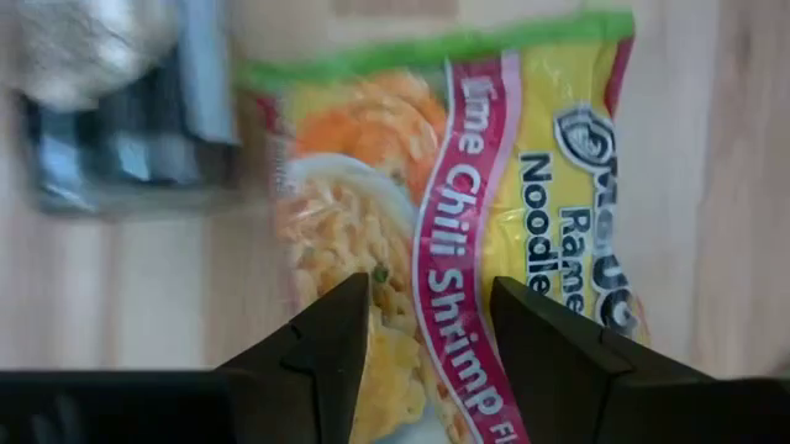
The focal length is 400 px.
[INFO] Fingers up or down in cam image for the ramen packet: up
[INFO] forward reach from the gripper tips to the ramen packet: 1.6cm
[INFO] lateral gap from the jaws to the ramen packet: right by 0.2cm
